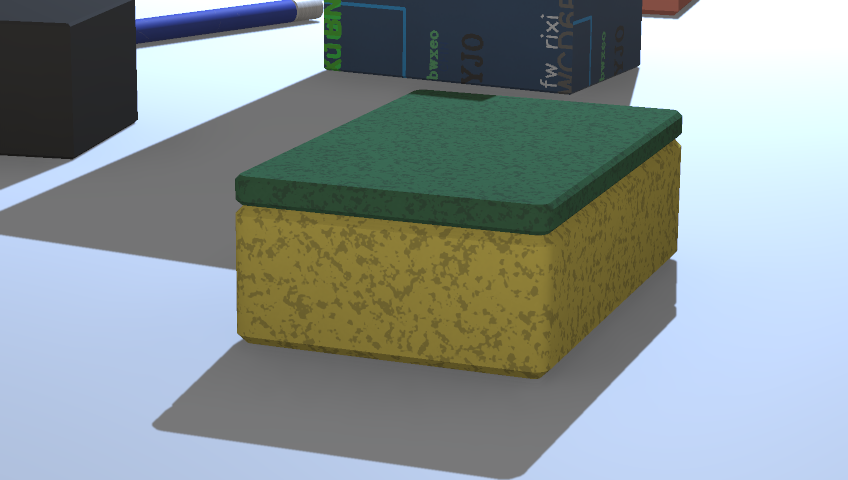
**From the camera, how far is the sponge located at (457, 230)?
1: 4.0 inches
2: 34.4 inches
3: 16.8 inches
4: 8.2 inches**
3

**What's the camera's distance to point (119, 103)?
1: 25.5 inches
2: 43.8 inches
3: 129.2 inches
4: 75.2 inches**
1

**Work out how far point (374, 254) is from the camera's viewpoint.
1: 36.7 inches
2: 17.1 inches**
2

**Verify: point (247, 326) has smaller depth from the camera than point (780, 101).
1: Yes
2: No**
1

